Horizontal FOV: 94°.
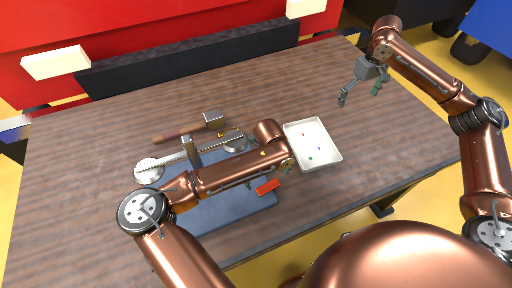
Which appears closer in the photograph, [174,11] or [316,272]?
[316,272]

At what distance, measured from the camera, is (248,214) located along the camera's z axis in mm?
887

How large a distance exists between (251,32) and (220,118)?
2.524 ft

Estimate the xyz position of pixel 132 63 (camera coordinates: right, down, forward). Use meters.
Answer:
(-0.725, -0.473, 1.396)

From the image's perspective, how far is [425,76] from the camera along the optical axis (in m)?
0.64

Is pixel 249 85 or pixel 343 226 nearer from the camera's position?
pixel 249 85

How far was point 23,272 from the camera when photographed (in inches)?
31.89

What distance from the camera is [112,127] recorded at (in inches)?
46.55

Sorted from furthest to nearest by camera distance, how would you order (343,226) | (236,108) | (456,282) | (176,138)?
(343,226), (236,108), (176,138), (456,282)

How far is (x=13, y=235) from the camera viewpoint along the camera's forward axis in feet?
2.90

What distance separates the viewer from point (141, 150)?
1.10m

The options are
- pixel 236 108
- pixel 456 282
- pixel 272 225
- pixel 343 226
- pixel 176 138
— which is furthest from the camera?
pixel 343 226

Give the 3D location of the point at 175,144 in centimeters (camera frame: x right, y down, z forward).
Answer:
(-37.7, 0.2, 111.3)

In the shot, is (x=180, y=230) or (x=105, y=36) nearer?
(x=180, y=230)

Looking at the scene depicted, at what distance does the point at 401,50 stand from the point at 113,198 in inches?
44.00

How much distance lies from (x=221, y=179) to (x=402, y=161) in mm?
864

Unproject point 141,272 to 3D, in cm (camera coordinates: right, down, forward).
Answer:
(-38.7, 43.4, 80.3)

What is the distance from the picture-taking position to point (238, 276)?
1512 millimetres

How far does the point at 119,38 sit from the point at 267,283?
1738 mm

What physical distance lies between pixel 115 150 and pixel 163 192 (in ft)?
2.44

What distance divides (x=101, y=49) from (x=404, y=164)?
68.23 inches

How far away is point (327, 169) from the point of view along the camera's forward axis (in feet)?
3.34

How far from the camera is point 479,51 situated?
97.82 inches
